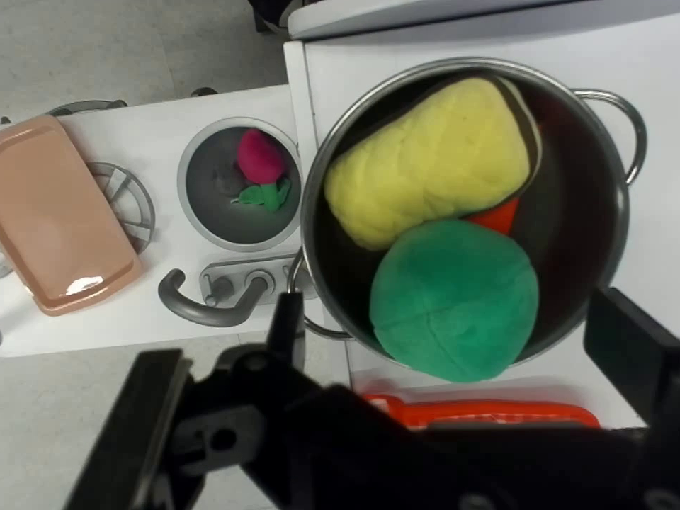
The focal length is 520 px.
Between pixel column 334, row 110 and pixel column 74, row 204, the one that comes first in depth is pixel column 334, row 110.
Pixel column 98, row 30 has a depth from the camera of 104.0 cm.
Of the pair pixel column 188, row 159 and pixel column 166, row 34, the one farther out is pixel column 166, row 34.
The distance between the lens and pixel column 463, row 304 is 16.7 cm.
